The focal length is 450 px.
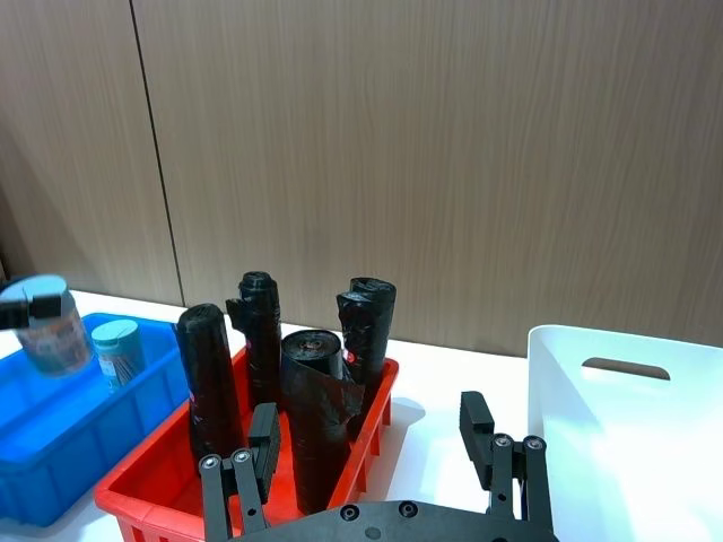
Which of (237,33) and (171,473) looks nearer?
(171,473)

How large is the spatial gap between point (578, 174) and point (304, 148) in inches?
13.49

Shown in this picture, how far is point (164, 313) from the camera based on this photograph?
0.74 m

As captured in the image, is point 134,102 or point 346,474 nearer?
point 346,474

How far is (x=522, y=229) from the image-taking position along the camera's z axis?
0.55 m

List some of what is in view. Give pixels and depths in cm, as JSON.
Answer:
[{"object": "white box", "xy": [633, 453], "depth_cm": 44.2}, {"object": "jar", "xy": [116, 351], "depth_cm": 50.0}]

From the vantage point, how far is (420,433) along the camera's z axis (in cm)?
47.7

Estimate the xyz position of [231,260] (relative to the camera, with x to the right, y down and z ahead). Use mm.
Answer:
(-203, -18, 700)

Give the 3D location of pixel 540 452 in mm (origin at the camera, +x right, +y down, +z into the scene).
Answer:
(54, 54, 133)

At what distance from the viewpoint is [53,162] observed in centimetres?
73.6

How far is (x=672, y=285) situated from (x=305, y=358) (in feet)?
1.49

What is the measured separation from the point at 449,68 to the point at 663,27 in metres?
0.21

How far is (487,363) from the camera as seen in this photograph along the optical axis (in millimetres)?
597

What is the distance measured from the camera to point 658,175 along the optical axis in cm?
48.4

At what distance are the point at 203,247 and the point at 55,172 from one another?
0.973 feet

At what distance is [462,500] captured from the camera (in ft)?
1.30

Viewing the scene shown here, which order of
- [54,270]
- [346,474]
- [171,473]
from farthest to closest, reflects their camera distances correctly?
[54,270]
[171,473]
[346,474]

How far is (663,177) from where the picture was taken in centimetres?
48.2
